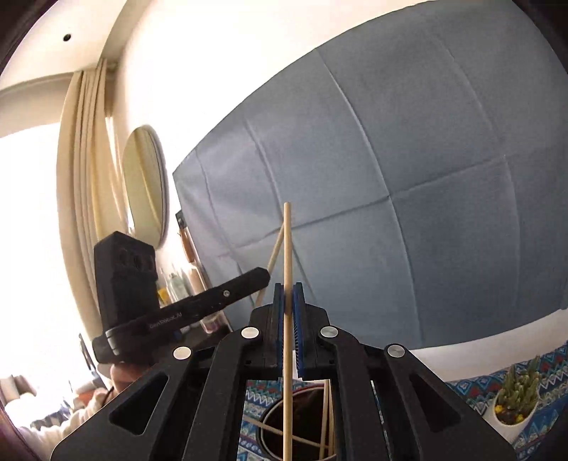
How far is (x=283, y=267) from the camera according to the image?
46.2cm

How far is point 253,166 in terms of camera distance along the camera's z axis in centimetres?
44.3

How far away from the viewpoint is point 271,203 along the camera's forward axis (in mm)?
439

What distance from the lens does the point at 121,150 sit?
3.207 ft

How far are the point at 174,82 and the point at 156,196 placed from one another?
432 mm

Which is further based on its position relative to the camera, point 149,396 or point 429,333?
point 429,333

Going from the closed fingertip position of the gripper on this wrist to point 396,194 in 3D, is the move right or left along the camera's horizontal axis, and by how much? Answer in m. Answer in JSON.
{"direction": "right", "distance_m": 0.171}

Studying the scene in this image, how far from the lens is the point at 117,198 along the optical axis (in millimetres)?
1020

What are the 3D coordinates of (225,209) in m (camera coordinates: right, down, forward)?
(-0.142, -0.066, 0.527)

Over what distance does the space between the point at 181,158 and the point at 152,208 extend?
1.013 feet

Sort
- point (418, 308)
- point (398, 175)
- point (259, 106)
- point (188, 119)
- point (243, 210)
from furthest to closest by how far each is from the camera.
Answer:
point (188, 119), point (243, 210), point (259, 106), point (418, 308), point (398, 175)

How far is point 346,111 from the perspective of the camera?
0.996ft

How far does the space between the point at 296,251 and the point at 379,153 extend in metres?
0.240

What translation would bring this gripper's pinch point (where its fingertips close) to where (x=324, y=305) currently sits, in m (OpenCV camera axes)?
(0.084, 0.106, 0.299)

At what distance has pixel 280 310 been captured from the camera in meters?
0.098

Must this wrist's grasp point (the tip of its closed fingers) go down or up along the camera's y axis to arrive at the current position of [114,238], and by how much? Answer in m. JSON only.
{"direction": "up", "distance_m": 0.034}

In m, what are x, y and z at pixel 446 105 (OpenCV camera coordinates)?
(0.239, -0.192, 0.209)

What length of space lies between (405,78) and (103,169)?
1.463 m

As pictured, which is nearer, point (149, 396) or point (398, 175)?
point (149, 396)

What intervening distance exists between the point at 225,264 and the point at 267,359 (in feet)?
1.773

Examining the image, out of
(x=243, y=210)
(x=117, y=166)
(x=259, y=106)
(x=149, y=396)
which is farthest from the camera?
(x=117, y=166)

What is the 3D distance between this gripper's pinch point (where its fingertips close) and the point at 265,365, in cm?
6.4

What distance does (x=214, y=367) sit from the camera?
0.200 ft

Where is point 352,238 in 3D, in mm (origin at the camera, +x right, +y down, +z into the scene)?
(117, 5, 357)

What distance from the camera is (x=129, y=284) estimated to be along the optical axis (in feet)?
0.518

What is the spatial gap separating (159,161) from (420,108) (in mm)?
784

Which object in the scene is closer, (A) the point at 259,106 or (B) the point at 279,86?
(B) the point at 279,86
